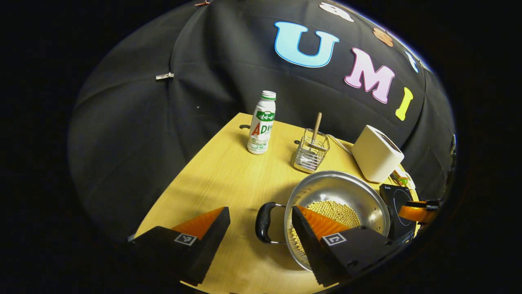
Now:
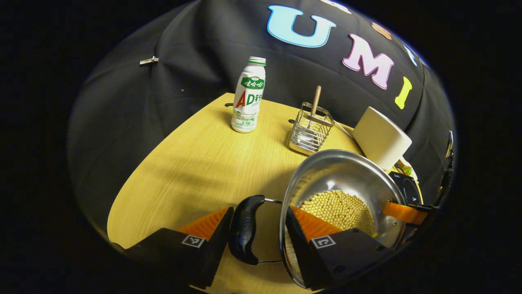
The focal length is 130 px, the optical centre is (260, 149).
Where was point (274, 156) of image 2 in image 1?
[282, 173]
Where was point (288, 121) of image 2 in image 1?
[294, 141]
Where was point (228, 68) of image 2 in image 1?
[240, 89]
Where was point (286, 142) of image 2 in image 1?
[291, 162]
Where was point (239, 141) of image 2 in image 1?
[254, 161]
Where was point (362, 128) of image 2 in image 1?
[359, 146]
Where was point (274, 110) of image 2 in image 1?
[282, 132]
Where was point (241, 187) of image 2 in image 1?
[257, 197]
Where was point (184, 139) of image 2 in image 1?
[209, 159]
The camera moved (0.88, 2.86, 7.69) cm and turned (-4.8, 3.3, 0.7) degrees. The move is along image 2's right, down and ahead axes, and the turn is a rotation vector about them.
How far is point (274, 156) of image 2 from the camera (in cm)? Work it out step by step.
Match in image 1: (282, 173)
Lens distortion: small
Corrected for the turn = (282, 173) rotated by (4.8, -3.3, -0.7) degrees = (274, 162)
Shift in y = 162 - 156 = 6 px, too small to triangulate
Estimated depth: about 26.7 cm
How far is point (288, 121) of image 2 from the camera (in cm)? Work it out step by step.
Match in image 1: (294, 141)
Lens distortion: small
Corrected for the turn = (294, 141) rotated by (4.8, -3.3, -0.7) degrees = (286, 130)
Shift in y = 130 - 121 = 9 px, too small to triangulate
Estimated depth: about 40.8 cm
